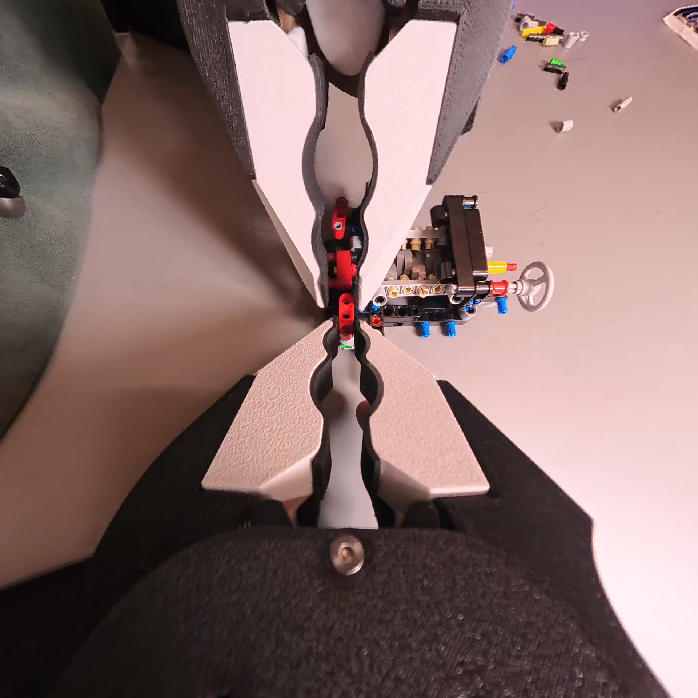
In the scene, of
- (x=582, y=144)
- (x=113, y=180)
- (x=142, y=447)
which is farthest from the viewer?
(x=582, y=144)

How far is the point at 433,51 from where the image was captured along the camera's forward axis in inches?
3.37

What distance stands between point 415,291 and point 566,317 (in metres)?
0.108

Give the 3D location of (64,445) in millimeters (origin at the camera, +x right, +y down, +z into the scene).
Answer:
(-152, 51, 156)

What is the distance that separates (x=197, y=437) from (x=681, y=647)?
0.235 metres

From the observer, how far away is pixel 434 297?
17.0 centimetres

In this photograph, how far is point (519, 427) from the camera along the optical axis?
0.165 m

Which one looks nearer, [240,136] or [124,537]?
[124,537]

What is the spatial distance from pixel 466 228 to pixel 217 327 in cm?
15.1

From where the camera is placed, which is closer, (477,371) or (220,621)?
(220,621)

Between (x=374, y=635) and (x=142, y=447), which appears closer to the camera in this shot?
(x=374, y=635)

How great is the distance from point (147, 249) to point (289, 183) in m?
0.139

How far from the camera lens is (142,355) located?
0.564 feet

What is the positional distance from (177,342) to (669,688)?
0.296 meters

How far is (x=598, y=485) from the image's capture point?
0.157m

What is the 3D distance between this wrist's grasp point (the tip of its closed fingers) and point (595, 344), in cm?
15.5

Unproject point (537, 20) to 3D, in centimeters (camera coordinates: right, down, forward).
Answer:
(17.4, -30.2, 27.0)

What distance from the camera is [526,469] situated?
0.223ft

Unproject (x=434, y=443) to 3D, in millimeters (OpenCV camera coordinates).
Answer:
(22, 24, 74)

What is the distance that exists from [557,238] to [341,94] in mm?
204

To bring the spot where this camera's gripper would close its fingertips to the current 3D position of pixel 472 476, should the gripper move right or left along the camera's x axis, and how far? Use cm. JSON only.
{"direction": "right", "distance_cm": 2.8}

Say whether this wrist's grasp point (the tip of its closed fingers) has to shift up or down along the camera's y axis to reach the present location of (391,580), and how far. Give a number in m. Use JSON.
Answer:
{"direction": "down", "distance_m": 0.051}

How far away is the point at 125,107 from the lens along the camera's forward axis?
23.0 cm

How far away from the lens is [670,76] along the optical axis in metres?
0.257

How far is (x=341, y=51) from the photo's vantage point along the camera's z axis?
0.346ft

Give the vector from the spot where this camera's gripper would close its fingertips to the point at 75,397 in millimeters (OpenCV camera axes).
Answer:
(-153, 42, 11)

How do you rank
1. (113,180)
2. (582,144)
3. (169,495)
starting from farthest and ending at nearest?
(582,144), (113,180), (169,495)
